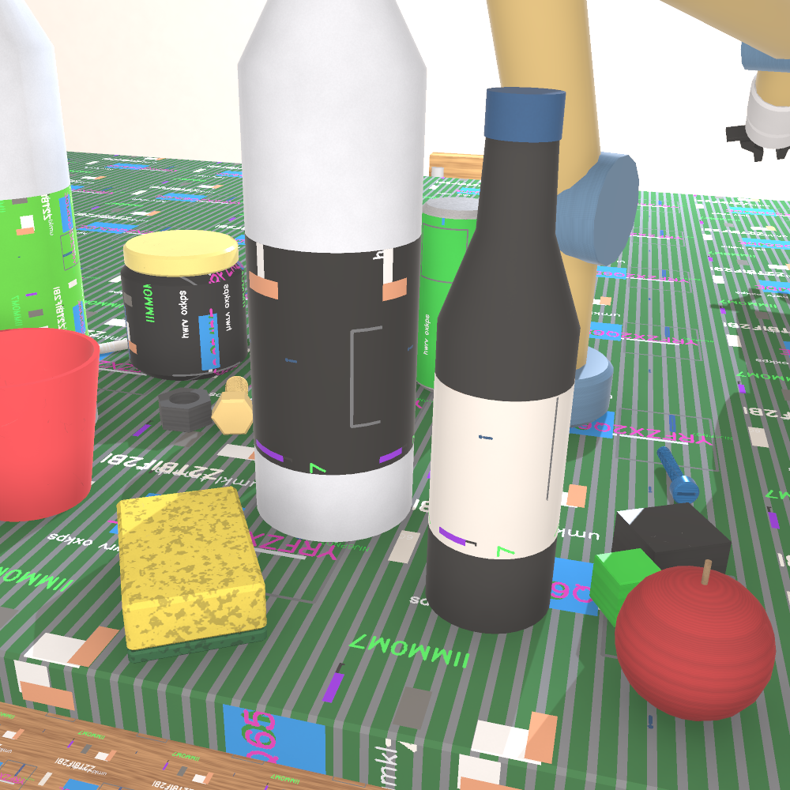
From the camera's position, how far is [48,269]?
52.9cm

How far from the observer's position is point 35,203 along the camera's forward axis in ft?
1.680

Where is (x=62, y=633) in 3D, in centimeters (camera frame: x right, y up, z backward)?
(-14.8, -10.6, -40.2)

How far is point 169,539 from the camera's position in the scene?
41.9cm

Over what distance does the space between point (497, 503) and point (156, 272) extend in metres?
0.353

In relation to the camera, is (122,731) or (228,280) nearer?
(228,280)

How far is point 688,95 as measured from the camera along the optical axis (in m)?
3.349

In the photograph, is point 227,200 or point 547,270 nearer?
point 547,270

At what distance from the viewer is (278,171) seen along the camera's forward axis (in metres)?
0.403

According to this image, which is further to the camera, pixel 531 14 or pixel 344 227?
pixel 531 14

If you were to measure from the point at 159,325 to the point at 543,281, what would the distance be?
0.368 m

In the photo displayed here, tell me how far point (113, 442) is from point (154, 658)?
21.8cm

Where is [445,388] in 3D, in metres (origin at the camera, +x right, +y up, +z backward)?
(0.021, 0.003, -0.377)

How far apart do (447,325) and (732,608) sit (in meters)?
0.154

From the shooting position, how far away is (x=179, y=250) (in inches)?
25.33

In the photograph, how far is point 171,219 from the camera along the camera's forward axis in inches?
45.08

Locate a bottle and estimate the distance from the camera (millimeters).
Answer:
(504,383), 360 millimeters

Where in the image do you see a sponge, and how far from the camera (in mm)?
(188,574), 394 mm

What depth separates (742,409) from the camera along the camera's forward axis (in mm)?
643
